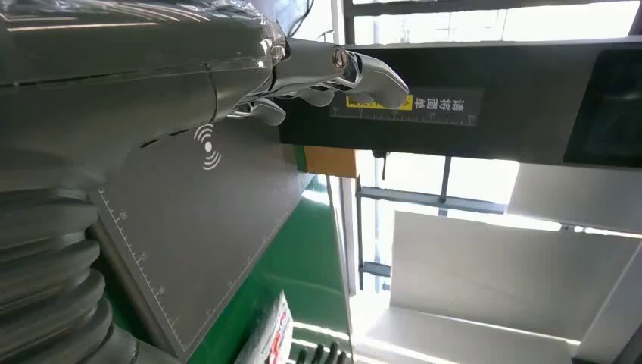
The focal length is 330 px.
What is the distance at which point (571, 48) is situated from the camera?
1.086 feet
